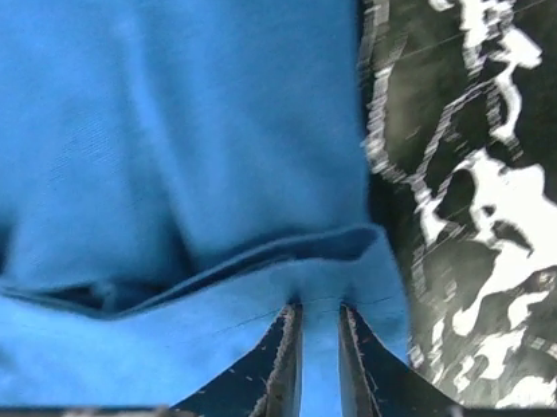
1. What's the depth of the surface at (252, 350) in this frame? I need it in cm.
10.8 centimeters, roughly.
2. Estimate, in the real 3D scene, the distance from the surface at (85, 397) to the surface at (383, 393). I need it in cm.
About 17.2 centimeters apart.
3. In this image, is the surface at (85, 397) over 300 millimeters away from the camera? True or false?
False
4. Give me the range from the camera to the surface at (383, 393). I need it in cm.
Around 8.3 centimeters.
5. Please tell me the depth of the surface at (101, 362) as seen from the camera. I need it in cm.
Estimated at 19.9 centimeters.
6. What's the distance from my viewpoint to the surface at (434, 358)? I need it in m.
0.167 meters or so.
